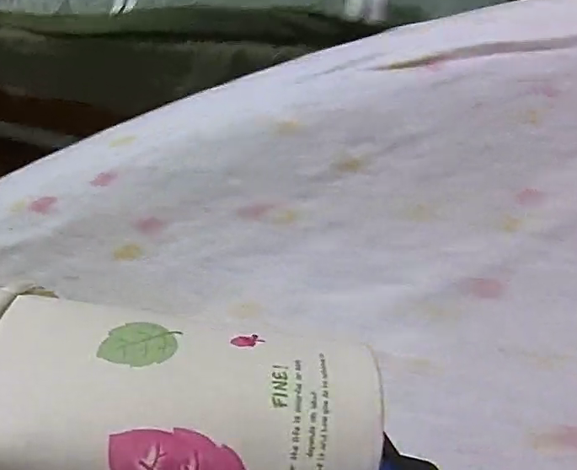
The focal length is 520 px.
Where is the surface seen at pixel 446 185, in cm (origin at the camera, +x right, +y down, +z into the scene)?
(6.0, -1.9, 18.8)

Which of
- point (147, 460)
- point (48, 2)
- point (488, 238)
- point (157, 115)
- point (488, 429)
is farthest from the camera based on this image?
point (48, 2)

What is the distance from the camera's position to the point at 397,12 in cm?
47.3

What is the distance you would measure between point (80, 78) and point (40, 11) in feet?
0.425

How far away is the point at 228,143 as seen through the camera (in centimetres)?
20.3

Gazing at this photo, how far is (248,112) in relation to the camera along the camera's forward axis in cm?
20.4

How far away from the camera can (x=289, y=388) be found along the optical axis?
0.098 metres

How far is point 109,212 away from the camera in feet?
0.673

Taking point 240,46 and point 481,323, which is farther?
point 240,46

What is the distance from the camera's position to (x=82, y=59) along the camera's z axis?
27.69 inches

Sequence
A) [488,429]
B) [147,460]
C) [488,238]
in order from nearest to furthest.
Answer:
[147,460]
[488,429]
[488,238]

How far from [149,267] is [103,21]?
0.574 metres

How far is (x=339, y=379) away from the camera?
0.102 m

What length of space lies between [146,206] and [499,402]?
15.3cm

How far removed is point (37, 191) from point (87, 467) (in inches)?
6.36

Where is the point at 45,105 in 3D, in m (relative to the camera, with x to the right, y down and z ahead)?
(-0.490, -0.278, 0.966)

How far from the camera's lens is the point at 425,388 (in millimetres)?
166

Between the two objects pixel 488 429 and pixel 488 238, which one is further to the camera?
pixel 488 238

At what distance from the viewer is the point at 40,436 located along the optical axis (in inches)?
3.28

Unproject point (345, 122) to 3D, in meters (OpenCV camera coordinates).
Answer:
(0.023, -0.043, 0.198)

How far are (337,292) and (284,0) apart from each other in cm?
43.4

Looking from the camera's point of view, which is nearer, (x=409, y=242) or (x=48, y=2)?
(x=409, y=242)
